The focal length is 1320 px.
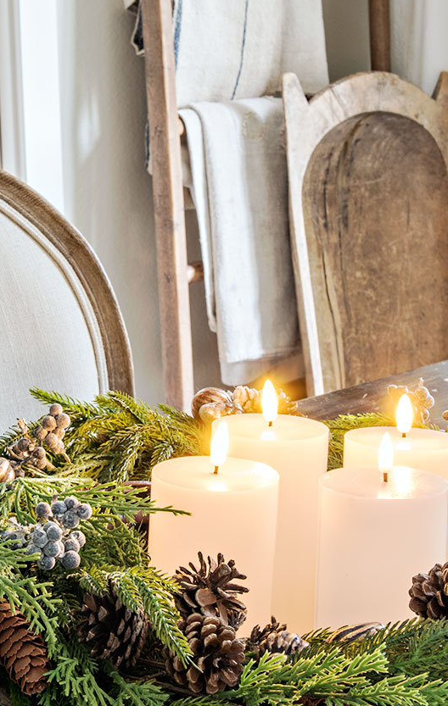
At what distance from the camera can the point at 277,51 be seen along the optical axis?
2.49m

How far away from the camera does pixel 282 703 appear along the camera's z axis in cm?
47

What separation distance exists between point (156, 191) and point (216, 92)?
0.25m

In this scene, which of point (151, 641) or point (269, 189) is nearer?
point (151, 641)

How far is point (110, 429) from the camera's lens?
77 centimetres

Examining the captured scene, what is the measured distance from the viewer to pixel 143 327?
2482 millimetres

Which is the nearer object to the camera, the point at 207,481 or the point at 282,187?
the point at 207,481

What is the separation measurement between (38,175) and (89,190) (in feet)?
0.52

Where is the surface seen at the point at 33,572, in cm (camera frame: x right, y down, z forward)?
(-8, 9, 55)

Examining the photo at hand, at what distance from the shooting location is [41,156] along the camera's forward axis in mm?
2193

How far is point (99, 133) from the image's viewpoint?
7.63ft

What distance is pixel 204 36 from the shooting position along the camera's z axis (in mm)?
2323

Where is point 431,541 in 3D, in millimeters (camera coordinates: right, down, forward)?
(90, 82, 568)

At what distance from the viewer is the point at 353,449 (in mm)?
662

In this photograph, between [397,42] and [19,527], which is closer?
[19,527]

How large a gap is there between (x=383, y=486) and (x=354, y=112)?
6.61 feet

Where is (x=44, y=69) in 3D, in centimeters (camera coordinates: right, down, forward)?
(-29, -46, 218)

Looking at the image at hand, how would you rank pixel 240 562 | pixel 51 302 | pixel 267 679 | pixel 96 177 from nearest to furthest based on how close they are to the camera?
pixel 267 679
pixel 240 562
pixel 51 302
pixel 96 177

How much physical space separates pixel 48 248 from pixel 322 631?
748mm

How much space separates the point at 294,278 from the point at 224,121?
33 cm

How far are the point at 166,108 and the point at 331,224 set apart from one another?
441 mm

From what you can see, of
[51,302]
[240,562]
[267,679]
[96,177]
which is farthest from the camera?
[96,177]

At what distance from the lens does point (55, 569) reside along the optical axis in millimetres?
560
